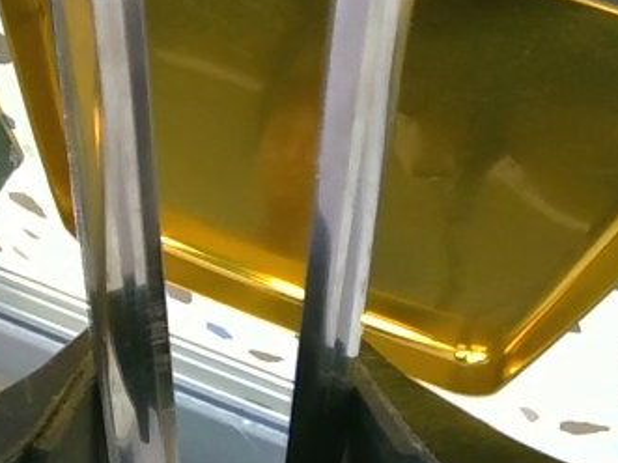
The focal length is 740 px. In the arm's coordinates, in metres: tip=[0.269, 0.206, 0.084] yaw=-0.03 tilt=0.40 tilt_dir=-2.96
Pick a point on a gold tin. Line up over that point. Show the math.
Gold tin: at (568, 122)
Where the gripper would land: (336, 82)
Offset right in the image ~ 0.056 m
Offset up in the image ~ 0.007 m, ignoring height (the point only appears below the landing spot because of the viewpoint)
Image right, in the arm's axes = (cos(yaw), sin(yaw)) = (cos(-0.03), sin(-0.03)) = (1.000, -0.030)
Image up, in the arm's axes = (-sin(yaw), cos(yaw)) = (0.030, 1.000)
Move = offset right * image right + offset up * image up = 0.056 * (1.000, -0.030) + 0.007 * (0.030, 1.000) = (0.056, 0.005) m
Goal = tip + move = (0.269, 0.206) + (0.056, 0.005) = (0.325, 0.211) m
Distance to move = sqrt(0.056**2 + 0.005**2) = 0.056 m
Lined up already (within 0.02 m)? 0.056 >= 0.02, so no
